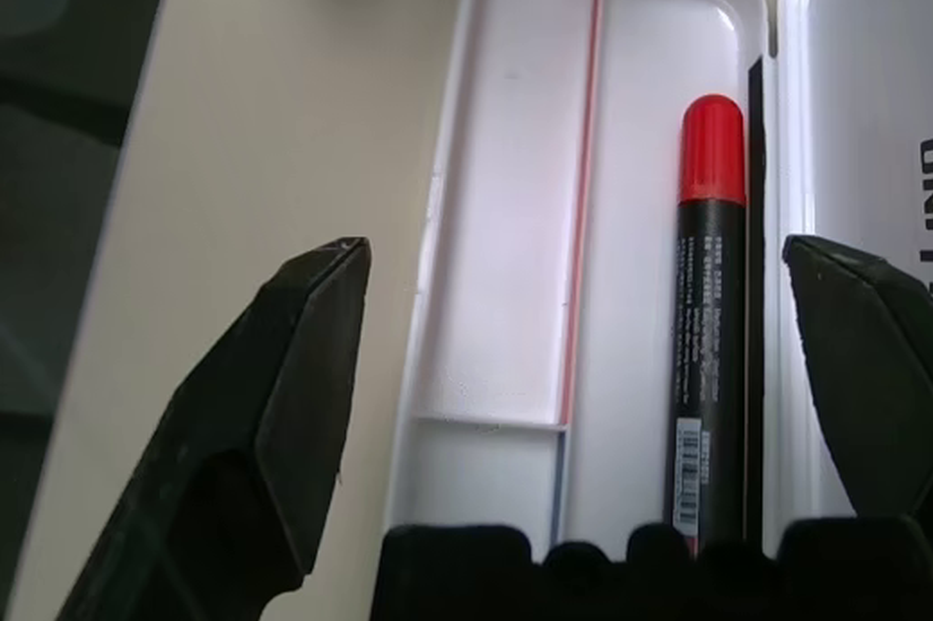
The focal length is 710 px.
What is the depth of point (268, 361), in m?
0.085
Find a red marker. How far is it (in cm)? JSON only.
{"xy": [706, 424], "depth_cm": 16.4}
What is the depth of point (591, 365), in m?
0.176
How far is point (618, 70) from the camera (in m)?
0.202
